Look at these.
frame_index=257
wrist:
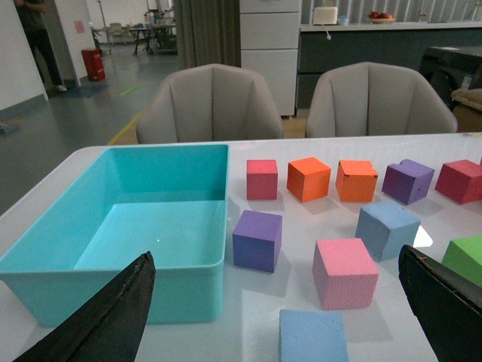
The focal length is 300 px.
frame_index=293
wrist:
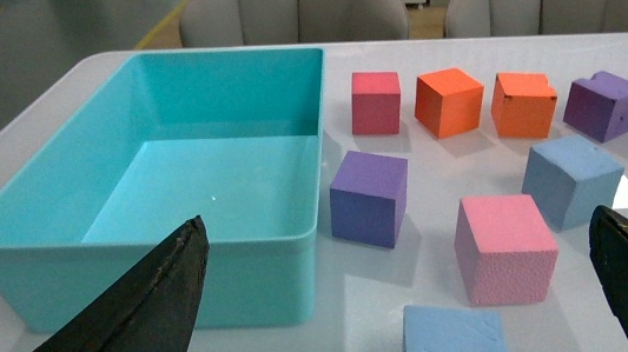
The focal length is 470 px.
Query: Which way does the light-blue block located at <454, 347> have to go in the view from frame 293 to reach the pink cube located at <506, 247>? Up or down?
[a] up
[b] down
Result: [a]
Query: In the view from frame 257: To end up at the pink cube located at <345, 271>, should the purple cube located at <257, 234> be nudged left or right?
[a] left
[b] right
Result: [b]
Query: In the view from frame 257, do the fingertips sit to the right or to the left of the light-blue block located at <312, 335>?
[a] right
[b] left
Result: [b]
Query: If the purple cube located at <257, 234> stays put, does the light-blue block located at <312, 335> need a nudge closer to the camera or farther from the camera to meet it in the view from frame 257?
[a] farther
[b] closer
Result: [a]
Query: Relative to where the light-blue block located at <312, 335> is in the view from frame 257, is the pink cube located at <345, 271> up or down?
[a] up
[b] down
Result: [a]
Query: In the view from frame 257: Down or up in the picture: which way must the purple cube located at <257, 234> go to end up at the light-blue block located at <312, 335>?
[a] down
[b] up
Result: [a]
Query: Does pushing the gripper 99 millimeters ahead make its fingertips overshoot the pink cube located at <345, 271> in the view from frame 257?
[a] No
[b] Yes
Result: [a]
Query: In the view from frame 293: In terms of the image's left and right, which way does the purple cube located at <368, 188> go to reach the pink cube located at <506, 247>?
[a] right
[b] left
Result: [a]
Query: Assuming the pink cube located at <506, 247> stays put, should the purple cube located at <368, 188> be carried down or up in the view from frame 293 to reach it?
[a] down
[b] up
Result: [a]
